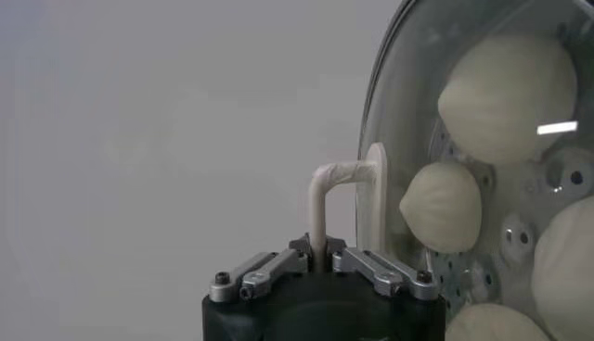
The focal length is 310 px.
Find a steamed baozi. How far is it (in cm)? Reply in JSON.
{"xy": [442, 208], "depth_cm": 22.6}
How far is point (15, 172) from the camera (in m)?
0.476
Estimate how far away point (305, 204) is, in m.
0.505
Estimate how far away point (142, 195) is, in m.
0.483
